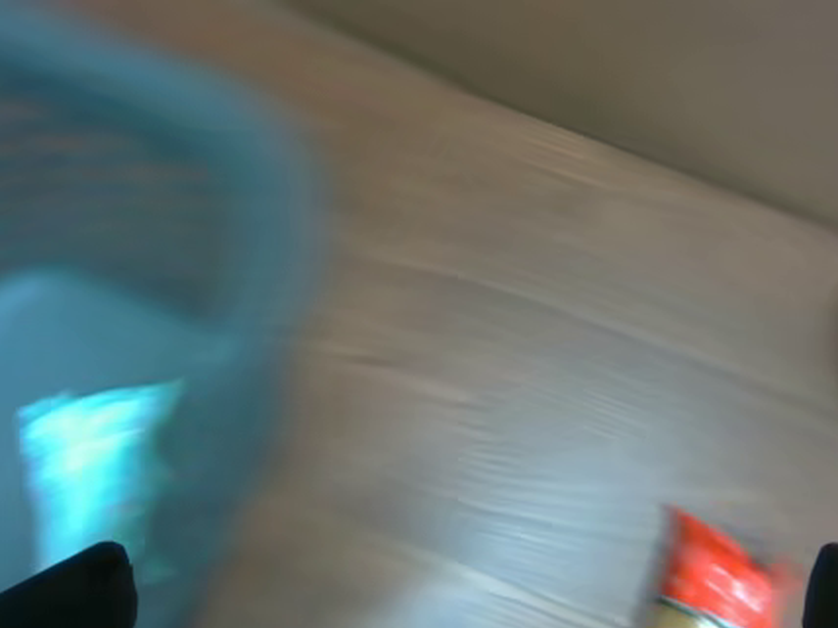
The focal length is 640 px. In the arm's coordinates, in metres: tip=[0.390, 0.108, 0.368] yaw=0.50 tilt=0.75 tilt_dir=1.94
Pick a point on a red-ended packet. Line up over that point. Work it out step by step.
Red-ended packet: pixel (717, 589)
Spot straight below the gripper: (393, 548)
Offset right in the image ≈ 0.221 m
Offset up in the image ≈ -0.026 m
Image right, in the arm's axes = (cos(yaw), sin(yaw)) = (cos(0.50), sin(0.50)) = (0.878, 0.479)
Image up, in the arm's axes = (-sin(yaw), cos(yaw)) = (-0.479, 0.878)
Move = offset right × image right + offset up × image up = 0.221 × (0.878, 0.479) + (-0.026) × (-0.479, 0.878) = (0.206, 0.083) m
New position = tip + move = (0.390, 0.108) + (0.206, 0.083) = (0.596, 0.191) m
Distance to move = √(0.206² + 0.083²) = 0.222 m
Lined up already (within 0.02 m)? 0.222 ≥ 0.02, so no
